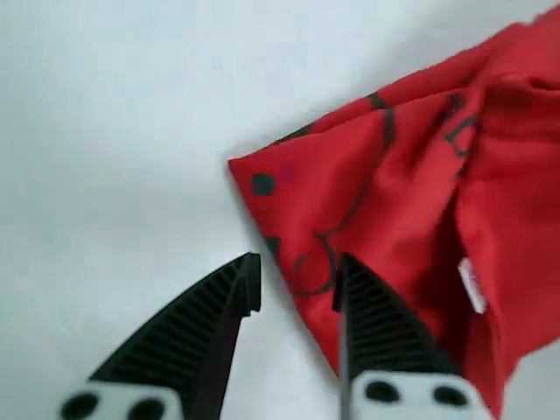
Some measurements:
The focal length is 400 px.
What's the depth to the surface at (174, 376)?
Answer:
roughly 0.083 m
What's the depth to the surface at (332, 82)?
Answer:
roughly 0.150 m
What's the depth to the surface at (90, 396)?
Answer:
roughly 0.074 m
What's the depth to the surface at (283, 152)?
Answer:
roughly 0.156 m
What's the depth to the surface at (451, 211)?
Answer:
roughly 0.157 m
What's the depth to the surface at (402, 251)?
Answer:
roughly 0.158 m
